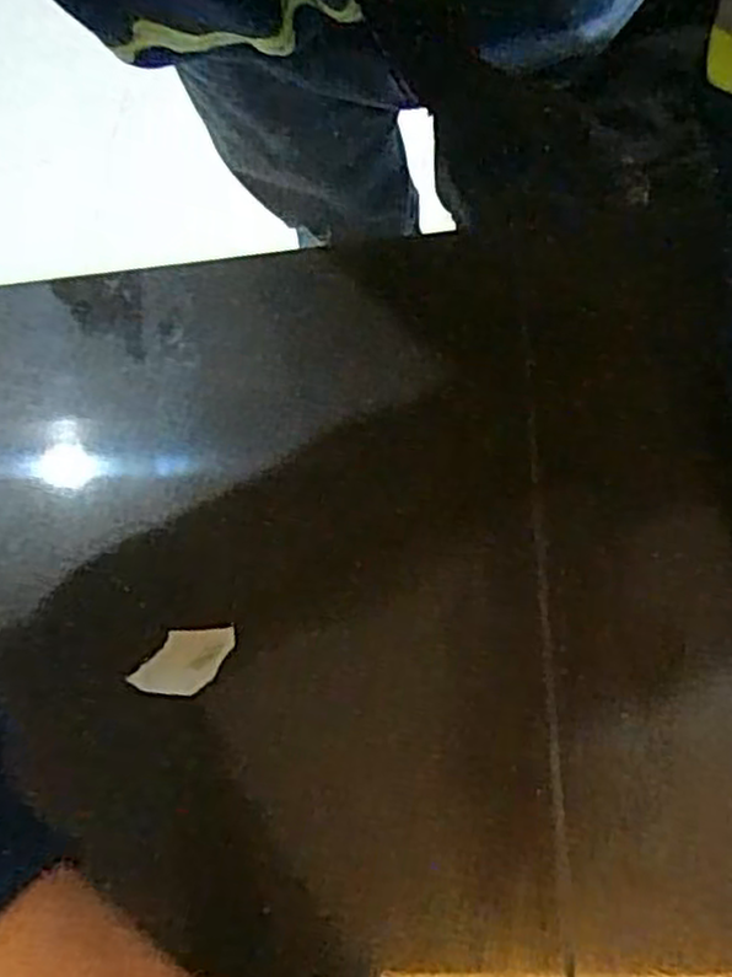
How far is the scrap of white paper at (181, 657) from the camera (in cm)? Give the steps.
Endpoints: (230, 625), (162, 697)
True size ≈ 3.7 cm
Size in the image = √((230 - 162)² + (697 - 625)²) = 99 px
Focal length ≈ 880 px
Depth = focal length · true size / size in the image = 880 · 3.7 / 99 = 32.9 cm
